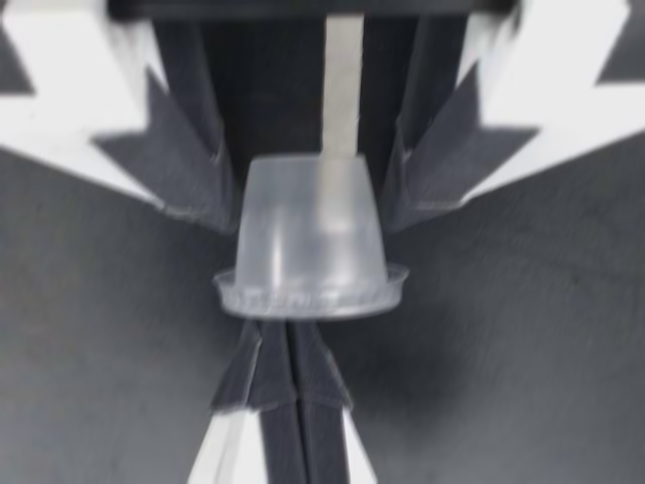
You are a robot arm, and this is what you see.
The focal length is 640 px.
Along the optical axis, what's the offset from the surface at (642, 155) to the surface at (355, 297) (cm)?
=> -4.5
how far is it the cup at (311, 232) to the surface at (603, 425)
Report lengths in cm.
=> 12.8
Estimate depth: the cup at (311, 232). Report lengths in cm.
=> 11.1
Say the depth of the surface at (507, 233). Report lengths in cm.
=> 16.5
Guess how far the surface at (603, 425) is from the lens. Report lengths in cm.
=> 18.8
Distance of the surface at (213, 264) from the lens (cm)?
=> 17.1
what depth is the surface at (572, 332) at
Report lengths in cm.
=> 17.6
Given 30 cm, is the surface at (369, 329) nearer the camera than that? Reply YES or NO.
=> YES
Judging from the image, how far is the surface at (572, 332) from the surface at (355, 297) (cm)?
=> 9.3
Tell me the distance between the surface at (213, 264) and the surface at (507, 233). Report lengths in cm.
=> 7.7
